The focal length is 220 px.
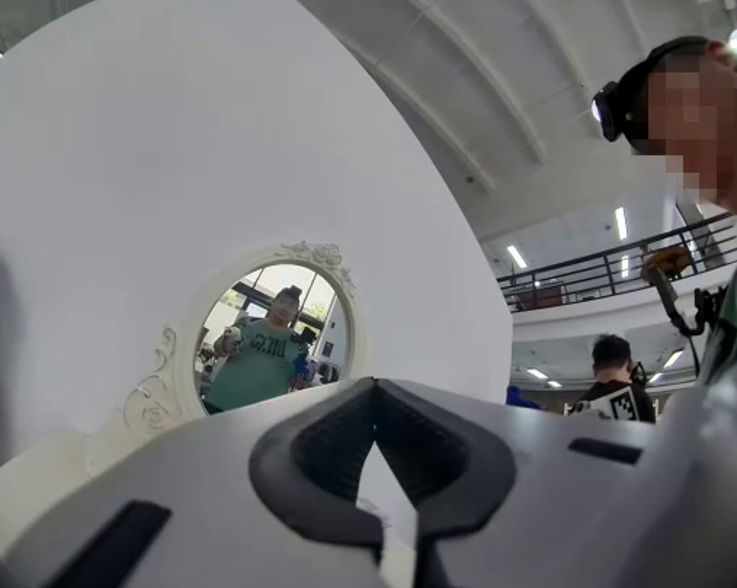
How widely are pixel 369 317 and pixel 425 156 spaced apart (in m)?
1.192

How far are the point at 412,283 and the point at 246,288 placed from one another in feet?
2.273

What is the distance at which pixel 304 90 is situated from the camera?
793 millimetres

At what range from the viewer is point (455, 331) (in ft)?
3.800

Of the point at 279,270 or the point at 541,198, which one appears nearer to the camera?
the point at 279,270

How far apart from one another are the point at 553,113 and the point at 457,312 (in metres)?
5.003

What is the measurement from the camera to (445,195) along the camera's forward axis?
1.353 m

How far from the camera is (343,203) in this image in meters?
0.840

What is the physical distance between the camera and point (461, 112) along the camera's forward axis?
3.381 metres

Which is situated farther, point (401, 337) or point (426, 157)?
point (426, 157)

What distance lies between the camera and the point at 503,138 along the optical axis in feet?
11.374

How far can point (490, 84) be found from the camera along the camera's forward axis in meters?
2.716

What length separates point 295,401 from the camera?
0.090 m

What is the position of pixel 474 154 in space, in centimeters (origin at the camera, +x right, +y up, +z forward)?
(237.7, 307.4, 400.8)

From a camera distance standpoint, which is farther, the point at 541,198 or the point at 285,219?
the point at 541,198

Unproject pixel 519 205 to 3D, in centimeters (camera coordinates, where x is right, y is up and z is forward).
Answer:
(358.4, 203.3, 429.3)

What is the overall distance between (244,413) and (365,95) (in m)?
1.615

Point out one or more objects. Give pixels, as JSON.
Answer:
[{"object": "person", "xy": [614, 368]}, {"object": "mirror", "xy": [262, 343]}]
